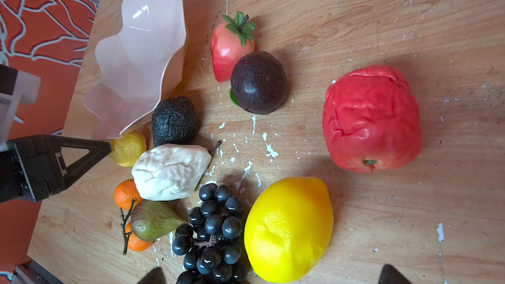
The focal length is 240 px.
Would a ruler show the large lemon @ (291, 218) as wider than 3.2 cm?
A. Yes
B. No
A
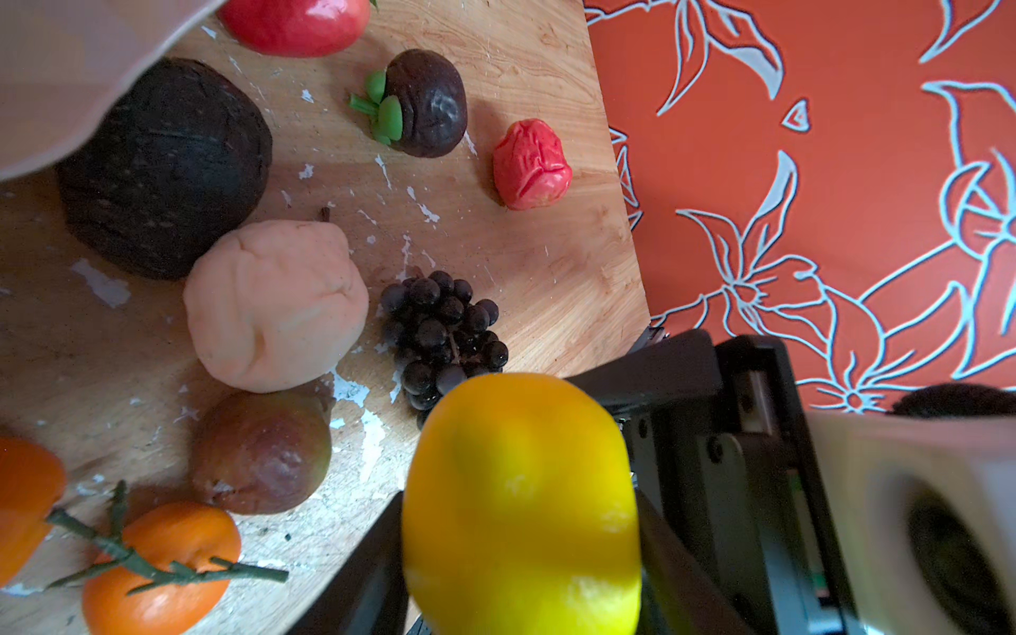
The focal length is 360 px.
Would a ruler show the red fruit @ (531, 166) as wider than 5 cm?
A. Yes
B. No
A
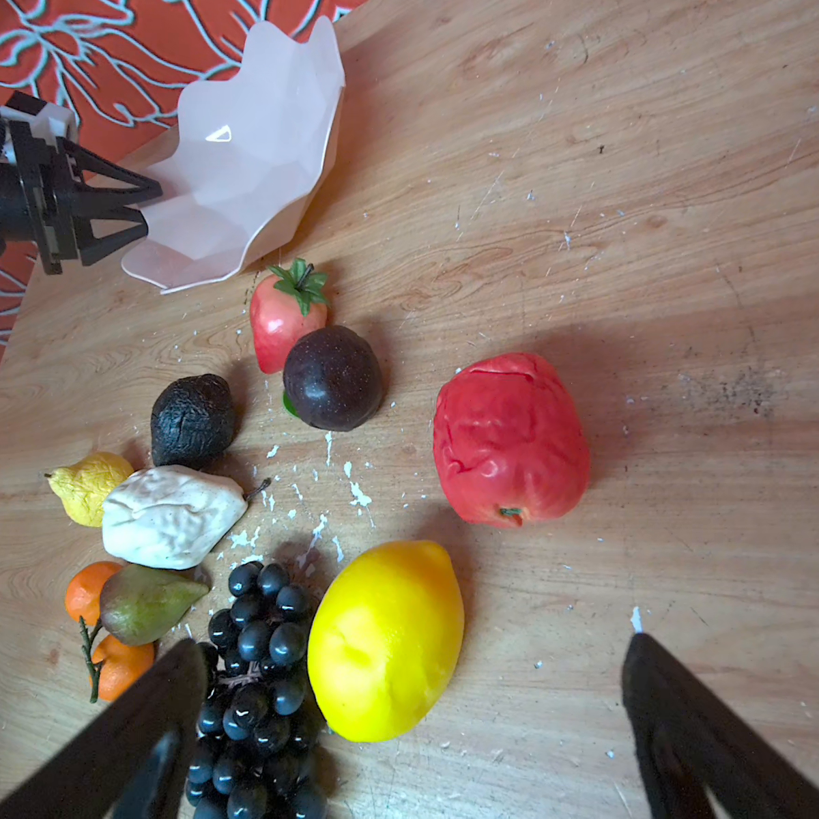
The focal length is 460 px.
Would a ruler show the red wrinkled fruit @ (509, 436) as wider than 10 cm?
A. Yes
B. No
B
